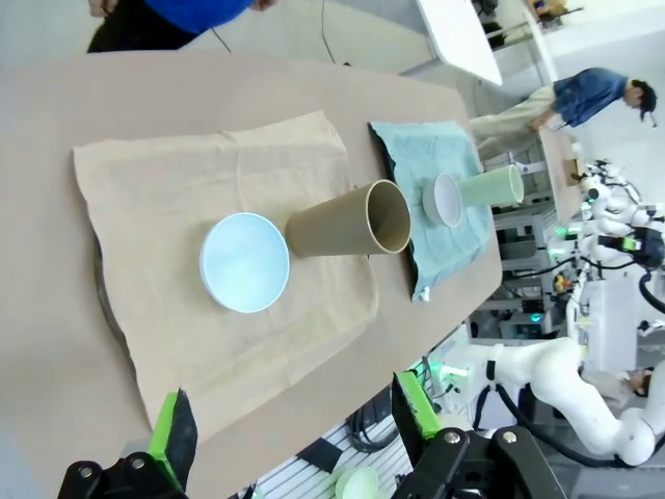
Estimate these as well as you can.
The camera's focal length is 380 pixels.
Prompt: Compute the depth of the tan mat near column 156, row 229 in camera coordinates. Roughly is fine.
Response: 403 millimeters

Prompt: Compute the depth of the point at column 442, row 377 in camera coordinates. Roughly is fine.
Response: 1010 millimeters

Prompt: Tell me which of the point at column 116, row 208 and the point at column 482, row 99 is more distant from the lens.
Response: the point at column 482, row 99

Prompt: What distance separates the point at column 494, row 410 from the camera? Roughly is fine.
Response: 1136 millimeters

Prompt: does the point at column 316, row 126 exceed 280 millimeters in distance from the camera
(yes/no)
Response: yes

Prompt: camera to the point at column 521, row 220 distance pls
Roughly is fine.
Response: 2192 millimeters

